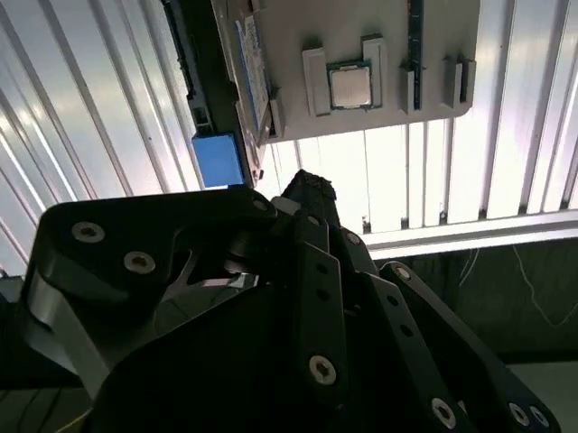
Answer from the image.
Q: Between the chip at <349, 86> and the blue bracket at <219, 160>, how far is it in metres? Reply in plain English.
A: Close to 0.164m.
Q: Between the spot at pixel <154, 65> and the spot at pixel <481, 91>, how far is it in metres? Reply in plain English.
A: Close to 0.283m.
Q: Between the spot at pixel <510, 306> and the spot at pixel <498, 212>, how far is it in metres? Reply in plain English.
A: Close to 1.380m.
Q: Between the spot at pixel <75, 206> and the spot at pixel <414, 234>, how far is it in metres? Reply in plain English.
A: Close to 0.358m.
Q: From the camera's point of view, which is nearer: the chip at <349, 86> or the spot at pixel <510, 306>? Reply in plain English.
A: The chip at <349, 86> sits closer.
Q: how far away is the blue bracket at <219, 160> from the camera in this shot
Answer in metres. Reply in plain English.
A: I'd say 0.175m.
Q: Which is farther away in this picture, the spot at pixel <154, 65> or the spot at pixel <498, 212>? Reply in plain English.
A: the spot at pixel <498, 212>
